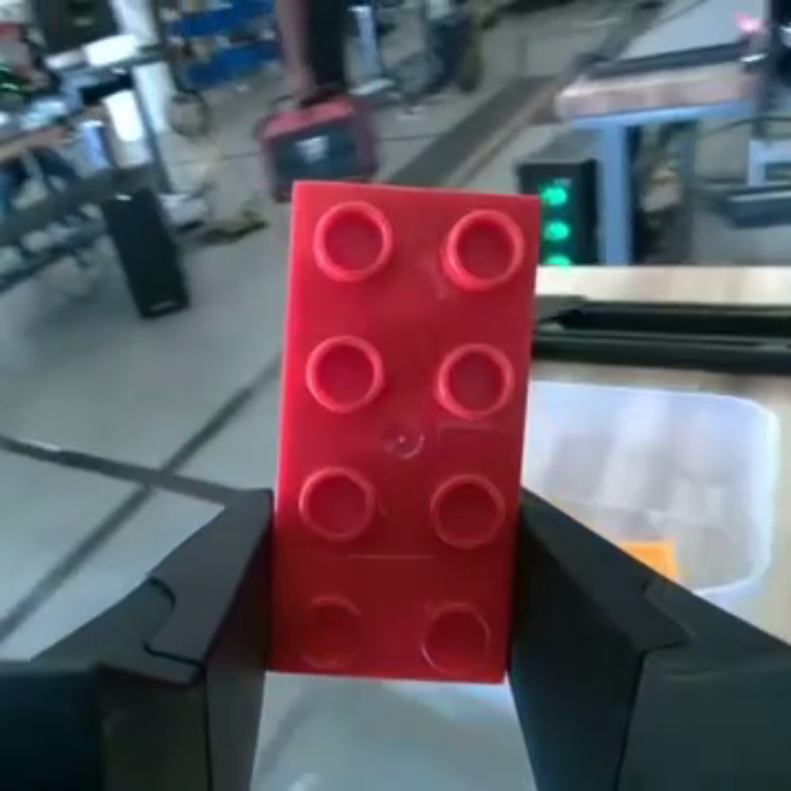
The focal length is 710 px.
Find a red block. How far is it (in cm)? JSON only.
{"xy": [407, 343], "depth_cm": 9.0}
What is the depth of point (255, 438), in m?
2.180
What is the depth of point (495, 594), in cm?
9.0
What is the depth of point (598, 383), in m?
0.535
